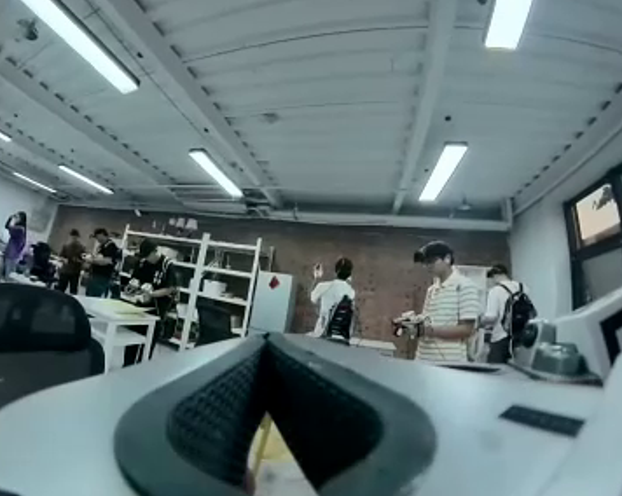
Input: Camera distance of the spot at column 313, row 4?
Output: 1.23 m
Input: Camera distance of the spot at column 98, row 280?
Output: 3.25 m
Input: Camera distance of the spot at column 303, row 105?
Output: 2.21 m
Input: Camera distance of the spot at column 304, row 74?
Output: 1.83 m
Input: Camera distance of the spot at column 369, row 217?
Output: 3.98 m
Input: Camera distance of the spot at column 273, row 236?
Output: 4.53 m
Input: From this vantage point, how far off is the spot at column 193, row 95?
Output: 1.89 m
